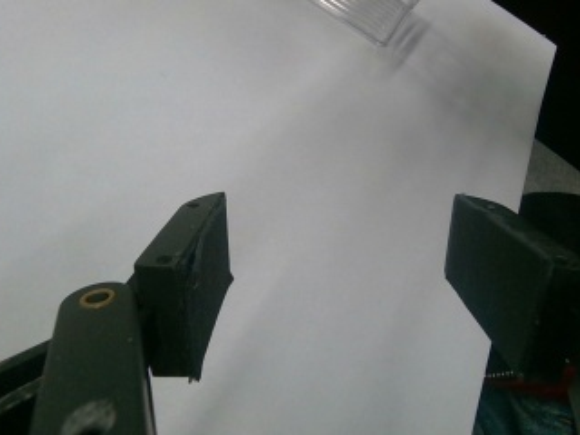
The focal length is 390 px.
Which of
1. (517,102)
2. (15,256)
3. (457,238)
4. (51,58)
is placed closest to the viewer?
(457,238)

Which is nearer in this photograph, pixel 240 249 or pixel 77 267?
pixel 77 267

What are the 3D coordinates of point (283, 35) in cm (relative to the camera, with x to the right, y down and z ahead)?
(-0.5, -14.0, 30.1)

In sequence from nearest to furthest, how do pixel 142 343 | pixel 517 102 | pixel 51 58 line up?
pixel 142 343, pixel 51 58, pixel 517 102

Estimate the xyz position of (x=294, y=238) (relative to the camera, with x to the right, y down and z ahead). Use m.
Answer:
(0.003, 0.011, 0.214)

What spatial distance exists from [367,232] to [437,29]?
0.270 m

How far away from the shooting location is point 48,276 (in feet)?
0.545

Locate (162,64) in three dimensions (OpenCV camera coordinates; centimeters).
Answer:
(-8.0, -9.6, 24.7)

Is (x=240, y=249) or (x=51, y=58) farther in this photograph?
(x=51, y=58)

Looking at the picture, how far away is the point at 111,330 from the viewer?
0.201 feet

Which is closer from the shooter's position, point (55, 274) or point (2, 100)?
point (55, 274)

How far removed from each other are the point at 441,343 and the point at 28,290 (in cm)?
19.8

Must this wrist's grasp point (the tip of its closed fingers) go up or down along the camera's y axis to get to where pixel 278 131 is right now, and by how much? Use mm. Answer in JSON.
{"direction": "up", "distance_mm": 57}

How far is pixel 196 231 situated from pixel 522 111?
15.04 inches

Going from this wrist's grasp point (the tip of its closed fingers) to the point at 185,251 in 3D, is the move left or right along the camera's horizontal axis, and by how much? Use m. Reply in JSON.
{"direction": "left", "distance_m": 0.032}

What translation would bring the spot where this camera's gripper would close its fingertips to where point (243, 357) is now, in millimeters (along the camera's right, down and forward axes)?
(-33, 60, 63)

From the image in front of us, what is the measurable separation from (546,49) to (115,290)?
544 mm

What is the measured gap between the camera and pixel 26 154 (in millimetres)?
190

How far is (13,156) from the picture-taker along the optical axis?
0.187 meters

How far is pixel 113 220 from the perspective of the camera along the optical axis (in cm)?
18.7

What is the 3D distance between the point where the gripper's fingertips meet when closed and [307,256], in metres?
0.101

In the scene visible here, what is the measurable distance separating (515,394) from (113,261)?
0.230 m

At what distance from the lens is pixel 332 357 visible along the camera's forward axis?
18.7 centimetres

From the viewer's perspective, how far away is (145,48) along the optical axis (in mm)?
250

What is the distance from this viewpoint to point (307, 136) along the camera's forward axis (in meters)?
0.255

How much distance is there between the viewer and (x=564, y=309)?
0.228 ft
